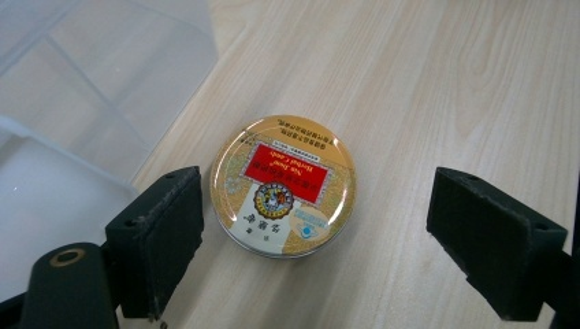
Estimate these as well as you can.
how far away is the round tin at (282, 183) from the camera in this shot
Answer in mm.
142

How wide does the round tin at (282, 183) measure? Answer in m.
0.068

